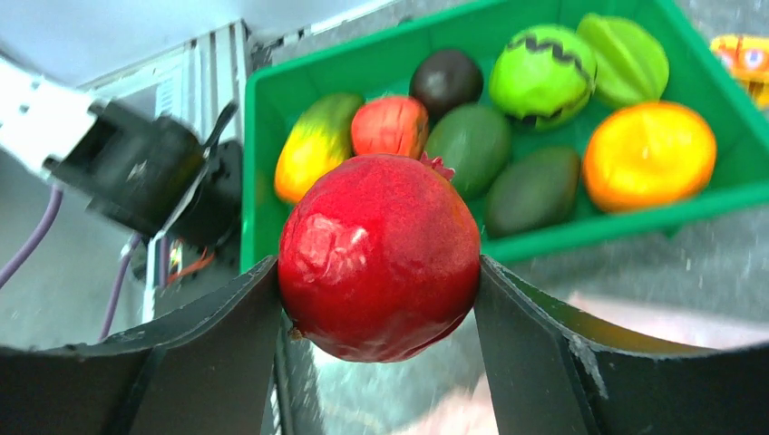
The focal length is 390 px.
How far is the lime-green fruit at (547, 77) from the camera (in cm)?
29.8
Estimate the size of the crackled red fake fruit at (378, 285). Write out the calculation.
Physical size ~ 6.8 cm
Edges: (378, 154), (378, 362)
Size in the image = 362 - 154 = 208 px
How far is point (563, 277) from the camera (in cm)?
29.5
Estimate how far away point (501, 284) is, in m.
0.112
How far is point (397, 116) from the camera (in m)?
0.317
